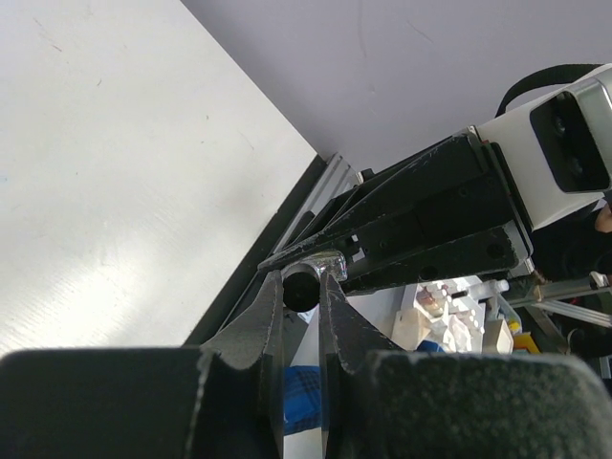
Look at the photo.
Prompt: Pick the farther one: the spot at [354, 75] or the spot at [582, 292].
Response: the spot at [582, 292]

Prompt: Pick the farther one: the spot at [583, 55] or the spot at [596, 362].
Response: the spot at [596, 362]

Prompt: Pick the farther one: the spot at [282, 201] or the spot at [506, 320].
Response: the spot at [506, 320]

